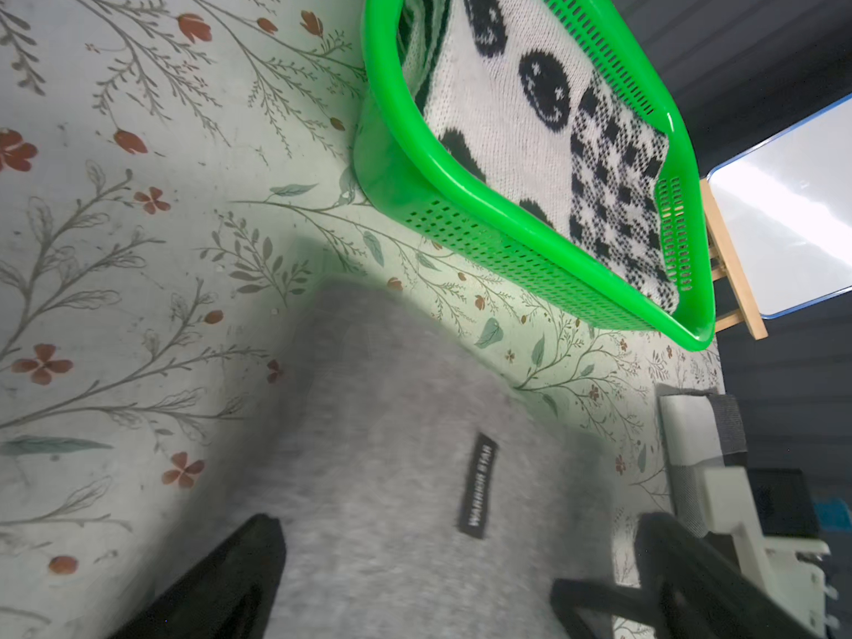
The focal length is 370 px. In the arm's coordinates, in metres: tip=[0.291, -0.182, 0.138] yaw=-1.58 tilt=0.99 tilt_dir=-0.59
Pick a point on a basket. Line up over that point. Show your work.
Basket: at (465, 228)
Going straight down, the gripper lands at: (325, 497)
Gap right in the image ≈ 0.065 m
Gap up in the image ≈ 0.138 m
Image right, in the arm's axes = (cos(yaw), sin(yaw)) = (cos(-1.58), sin(-1.58)) = (-0.009, -1.000)
Image up, in the arm's axes = (-sin(yaw), cos(yaw)) = (1.000, -0.009)
Move = gap right · image right + gap up · image up = 0.065 · (-0.009, -1.000) + 0.138 · (1.000, -0.009) = (0.137, -0.066) m
Goal = tip + move = (0.291, -0.182) + (0.137, -0.066) = (0.428, -0.248) m
Distance to move = √(0.137² + (-0.066)²) = 0.152 m
Lined up before moving (within 0.02 m)? 0.152 ≥ 0.02, so no
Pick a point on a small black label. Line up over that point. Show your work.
Small black label: at (479, 474)
Going straight down, the gripper lands at: (325, 497)
Gap right in the image ≈ 0.082 m
Gap up in the image ≈ 0.005 m
Image right, in the arm's axes = (cos(yaw), sin(yaw)) = (cos(-1.58), sin(-1.58)) = (-0.009, -1.000)
Image up, in the arm's axes = (-sin(yaw), cos(yaw)) = (1.000, -0.009)
Move = gap right · image right + gap up · image up = 0.082 · (-0.009, -1.000) + 0.005 · (1.000, -0.009) = (0.004, -0.082) m
Goal = tip + move = (0.291, -0.182) + (0.004, -0.082) = (0.295, -0.264) m
Distance to move = √(0.004² + (-0.082)²) = 0.082 m
Lined up before moving (within 0.02 m)? 0.082 ≥ 0.02, so no
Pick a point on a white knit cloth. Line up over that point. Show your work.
White knit cloth: at (524, 112)
Going straight down, the gripper lands at: (325, 497)
Gap right in the image ≈ 0.119 m
Gap up in the image ≈ 0.247 m
Image right, in the arm's axes = (cos(yaw), sin(yaw)) = (cos(-1.58), sin(-1.58)) = (-0.009, -1.000)
Image up, in the arm's axes = (-sin(yaw), cos(yaw)) = (1.000, -0.009)
Move = gap right · image right + gap up · image up = 0.119 · (-0.009, -1.000) + 0.247 · (1.000, -0.009) = (0.246, -0.121) m
Goal = tip + move = (0.291, -0.182) + (0.246, -0.121) = (0.537, -0.303) m
Distance to move = √(0.246² + (-0.121)²) = 0.274 m
Lined up before moving (within 0.02 m)? 0.274 ≥ 0.02, so no
